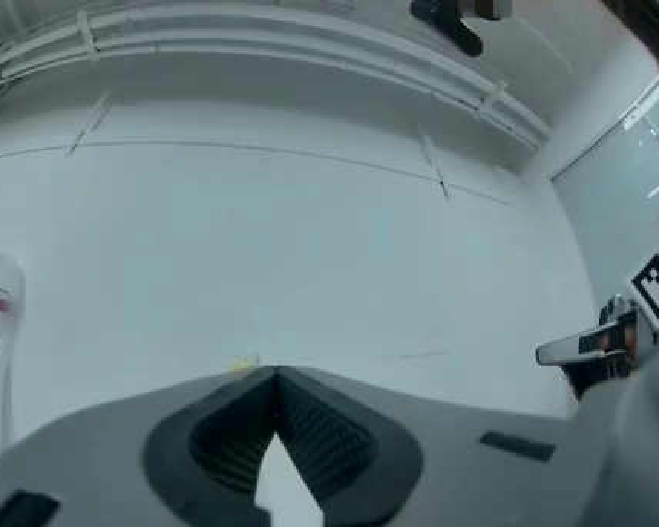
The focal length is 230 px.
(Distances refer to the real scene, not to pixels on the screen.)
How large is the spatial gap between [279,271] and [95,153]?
1.238 m

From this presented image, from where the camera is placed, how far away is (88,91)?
34.25 inches

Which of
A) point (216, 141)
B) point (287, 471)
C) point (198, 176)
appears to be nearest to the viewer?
point (287, 471)

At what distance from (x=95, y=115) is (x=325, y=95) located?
5.412ft

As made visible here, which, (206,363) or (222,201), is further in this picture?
(222,201)

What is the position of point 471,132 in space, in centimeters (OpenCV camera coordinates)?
(148.5, -127.4, 207.7)

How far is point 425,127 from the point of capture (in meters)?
1.764

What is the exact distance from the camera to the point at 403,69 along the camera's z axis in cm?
122.2

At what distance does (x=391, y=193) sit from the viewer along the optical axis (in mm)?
1310

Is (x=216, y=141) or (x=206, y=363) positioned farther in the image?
(x=216, y=141)

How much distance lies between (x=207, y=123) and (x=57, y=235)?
3.357ft

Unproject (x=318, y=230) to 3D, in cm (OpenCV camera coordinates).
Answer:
(-5.0, -15.1, 106.0)

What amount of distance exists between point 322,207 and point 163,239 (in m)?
0.749

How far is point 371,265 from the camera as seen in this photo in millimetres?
1092

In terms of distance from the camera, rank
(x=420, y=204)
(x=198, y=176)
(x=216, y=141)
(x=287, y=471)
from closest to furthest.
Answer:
(x=287, y=471) < (x=198, y=176) < (x=216, y=141) < (x=420, y=204)

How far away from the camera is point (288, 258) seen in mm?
963

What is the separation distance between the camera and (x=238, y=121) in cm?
116.8

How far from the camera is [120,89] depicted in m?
0.973

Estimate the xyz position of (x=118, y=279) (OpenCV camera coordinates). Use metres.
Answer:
(-0.819, 0.073, 0.673)

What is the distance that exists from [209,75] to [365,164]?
1342 mm

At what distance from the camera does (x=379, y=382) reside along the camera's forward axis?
2.991ft

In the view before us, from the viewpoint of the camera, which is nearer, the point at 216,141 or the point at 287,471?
the point at 287,471

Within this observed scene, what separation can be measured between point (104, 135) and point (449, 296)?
2.140m
